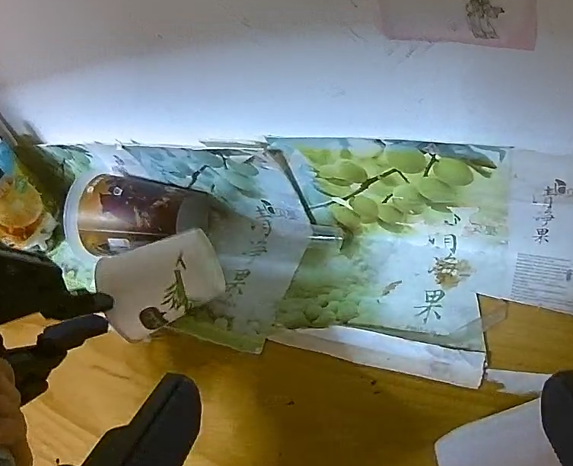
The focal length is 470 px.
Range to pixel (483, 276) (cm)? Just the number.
30.4

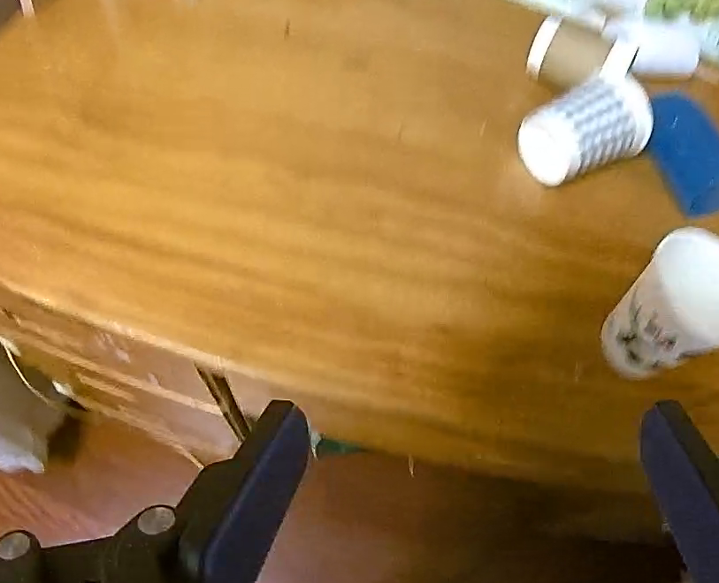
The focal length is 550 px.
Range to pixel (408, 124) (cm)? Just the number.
39.8

